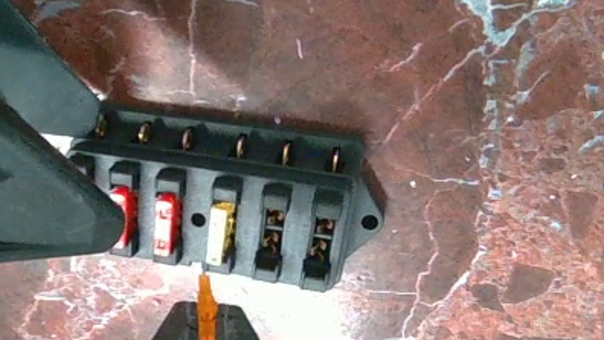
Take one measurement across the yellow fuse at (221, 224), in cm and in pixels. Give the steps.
Real size ~ 2.0 cm
Opposite edges: (218, 266), (224, 202)
Size in pixels = sqrt((224 - 218)**2 + (266 - 202)**2) = 64 px
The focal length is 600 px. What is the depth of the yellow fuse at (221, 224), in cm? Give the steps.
Distance = focal length * real size / size in pixels = 600 * 2.0 / 64 = 18.8 cm
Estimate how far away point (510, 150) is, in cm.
18.2
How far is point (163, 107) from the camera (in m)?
0.202
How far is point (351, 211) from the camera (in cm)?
17.6
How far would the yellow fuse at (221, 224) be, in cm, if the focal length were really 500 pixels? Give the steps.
Distance = focal length * real size / size in pixels = 500 * 2.0 / 64 = 15.6 cm
